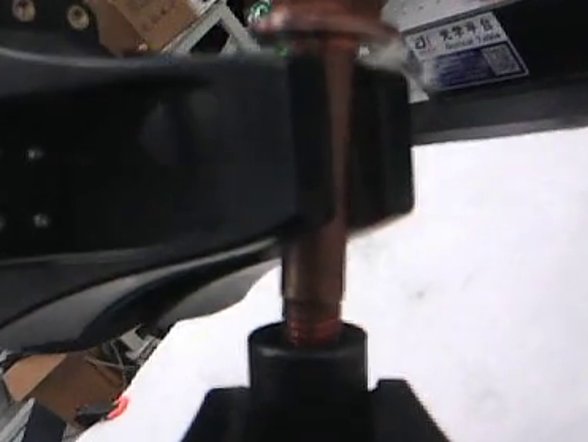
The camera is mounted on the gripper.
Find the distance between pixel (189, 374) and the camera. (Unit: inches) 24.3 in, roughly.
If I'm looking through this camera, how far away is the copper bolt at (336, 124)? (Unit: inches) About 4.1 in.
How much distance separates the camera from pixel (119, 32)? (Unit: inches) Somewhere near 87.1 in.
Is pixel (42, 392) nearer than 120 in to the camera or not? yes
